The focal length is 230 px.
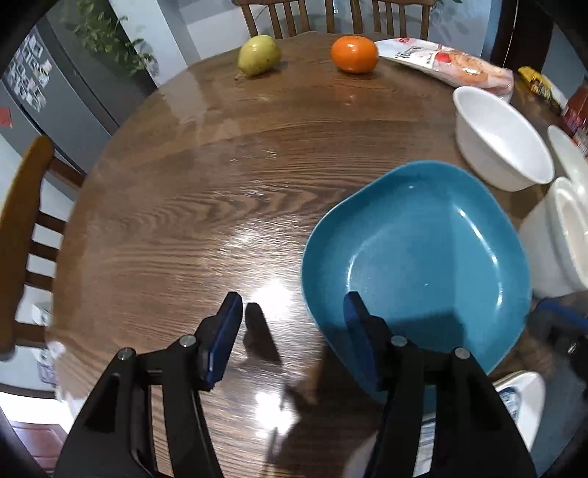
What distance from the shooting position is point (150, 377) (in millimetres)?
62

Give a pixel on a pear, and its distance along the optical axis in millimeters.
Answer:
[257, 55], 214 millimeters

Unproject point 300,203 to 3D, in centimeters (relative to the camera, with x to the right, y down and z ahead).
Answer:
(0.4, -2.6, 15.7)

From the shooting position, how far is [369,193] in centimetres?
13.2

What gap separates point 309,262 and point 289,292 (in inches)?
0.87

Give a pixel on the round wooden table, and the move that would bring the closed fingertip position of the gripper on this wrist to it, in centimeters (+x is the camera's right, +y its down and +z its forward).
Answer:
(184, 206), offset (-9.3, -6.3, 4.2)

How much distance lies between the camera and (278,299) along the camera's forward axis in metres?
0.130

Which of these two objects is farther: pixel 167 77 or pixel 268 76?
pixel 167 77

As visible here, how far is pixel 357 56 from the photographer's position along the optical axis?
0.624 feet

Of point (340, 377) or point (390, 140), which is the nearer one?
point (340, 377)

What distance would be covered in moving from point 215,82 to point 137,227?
0.810ft

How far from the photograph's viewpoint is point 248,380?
0.115m

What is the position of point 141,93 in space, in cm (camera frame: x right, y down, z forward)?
(-81.7, -77.8, 79.6)

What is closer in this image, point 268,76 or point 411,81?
point 411,81

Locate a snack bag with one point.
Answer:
(448, 63)

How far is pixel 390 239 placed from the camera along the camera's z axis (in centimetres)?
13.2

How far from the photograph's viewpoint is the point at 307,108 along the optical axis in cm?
20.1

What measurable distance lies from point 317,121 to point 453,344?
21.0 cm

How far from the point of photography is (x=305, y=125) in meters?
0.190

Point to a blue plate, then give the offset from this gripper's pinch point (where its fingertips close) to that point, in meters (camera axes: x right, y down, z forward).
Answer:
[419,257], offset (0.078, -0.024, -0.005)
